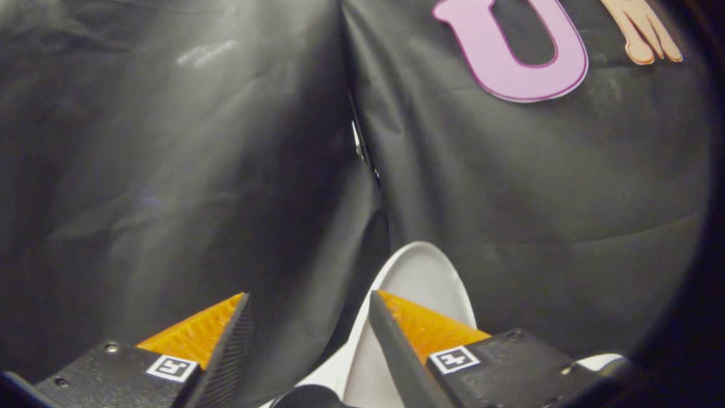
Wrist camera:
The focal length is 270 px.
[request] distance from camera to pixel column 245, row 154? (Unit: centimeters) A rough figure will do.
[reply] approx. 33cm
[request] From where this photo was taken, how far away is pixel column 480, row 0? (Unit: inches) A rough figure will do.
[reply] approx. 14in
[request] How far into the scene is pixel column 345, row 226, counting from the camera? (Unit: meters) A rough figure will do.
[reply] approx. 0.45m
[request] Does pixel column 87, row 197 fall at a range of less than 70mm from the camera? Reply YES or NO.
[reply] NO
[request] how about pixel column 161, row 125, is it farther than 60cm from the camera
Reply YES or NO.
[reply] NO
